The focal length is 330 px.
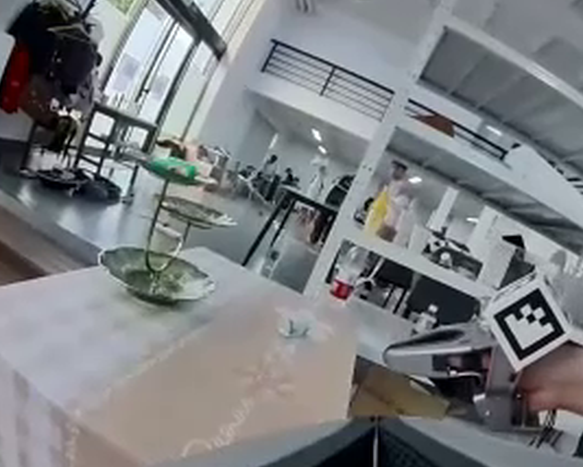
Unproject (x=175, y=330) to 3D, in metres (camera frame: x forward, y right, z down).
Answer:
(0.607, -0.219, 0.175)

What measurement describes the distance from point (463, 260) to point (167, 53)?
547.6 centimetres

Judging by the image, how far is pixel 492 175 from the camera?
3.281 ft

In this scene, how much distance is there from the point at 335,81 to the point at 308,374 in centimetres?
712.1

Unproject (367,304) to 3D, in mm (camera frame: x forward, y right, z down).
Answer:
(1611, 377, 360)

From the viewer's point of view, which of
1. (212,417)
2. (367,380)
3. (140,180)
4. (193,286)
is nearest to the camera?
(212,417)

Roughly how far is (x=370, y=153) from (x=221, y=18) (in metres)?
6.154

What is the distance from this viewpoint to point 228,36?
20.246ft

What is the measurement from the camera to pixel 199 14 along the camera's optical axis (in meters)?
4.992

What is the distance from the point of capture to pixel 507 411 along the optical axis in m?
0.253

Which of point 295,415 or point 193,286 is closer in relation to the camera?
point 295,415

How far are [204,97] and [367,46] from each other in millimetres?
3515

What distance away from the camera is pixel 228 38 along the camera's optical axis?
618.9 centimetres

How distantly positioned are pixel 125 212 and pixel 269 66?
5.501 meters

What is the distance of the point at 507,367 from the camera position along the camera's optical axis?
0.794ft

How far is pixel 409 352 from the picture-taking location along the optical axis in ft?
1.030

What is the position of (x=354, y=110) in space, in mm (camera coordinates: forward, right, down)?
(6564, 1222, -2568)

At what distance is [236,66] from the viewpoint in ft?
21.126

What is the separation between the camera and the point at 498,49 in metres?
0.947

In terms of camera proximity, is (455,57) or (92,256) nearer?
(455,57)

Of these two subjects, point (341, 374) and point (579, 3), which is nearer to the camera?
point (341, 374)

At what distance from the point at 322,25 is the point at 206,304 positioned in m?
7.631

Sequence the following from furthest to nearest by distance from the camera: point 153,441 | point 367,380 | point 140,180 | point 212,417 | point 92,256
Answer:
point 140,180
point 92,256
point 367,380
point 212,417
point 153,441
